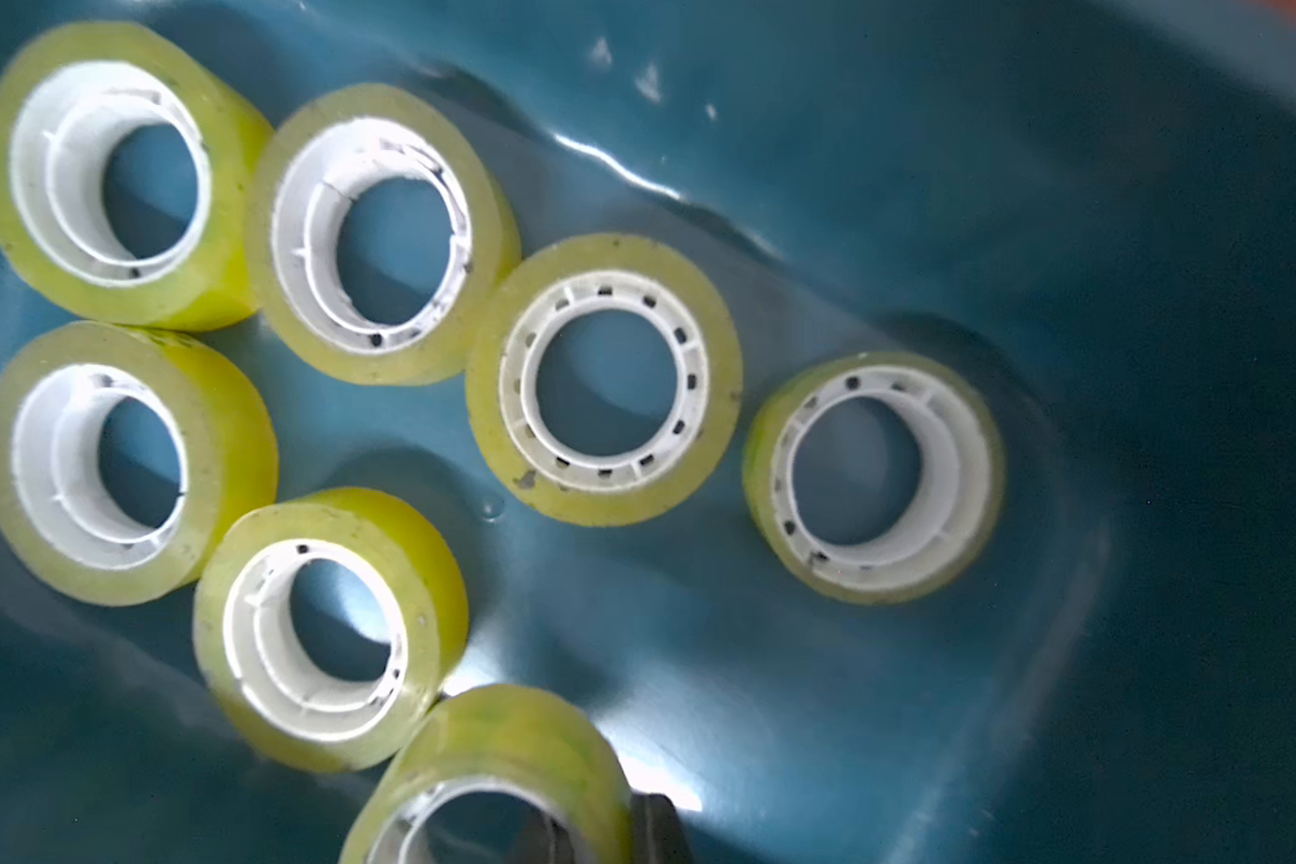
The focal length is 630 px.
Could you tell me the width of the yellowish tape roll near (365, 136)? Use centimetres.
Somewhere near 4.4 centimetres.
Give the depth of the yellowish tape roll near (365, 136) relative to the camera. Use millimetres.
Close to 107 millimetres.
